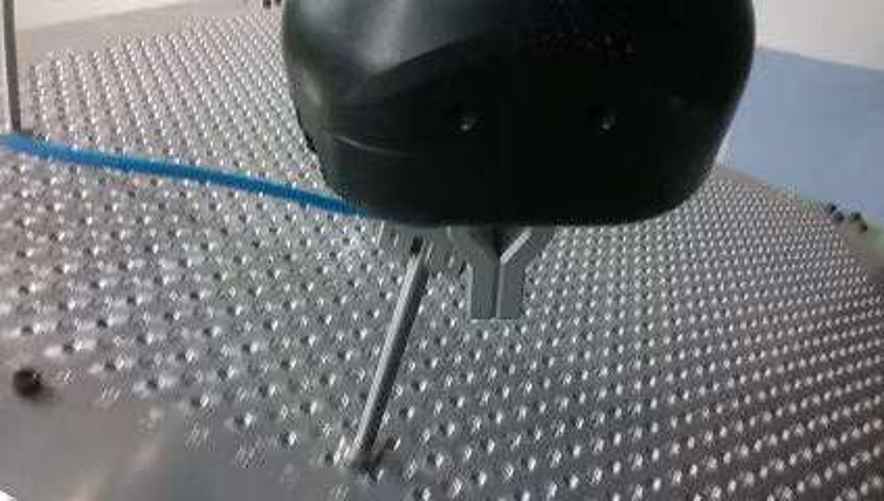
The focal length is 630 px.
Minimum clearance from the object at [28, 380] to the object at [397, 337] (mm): 123
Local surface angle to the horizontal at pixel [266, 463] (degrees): 0
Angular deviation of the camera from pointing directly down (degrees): 60
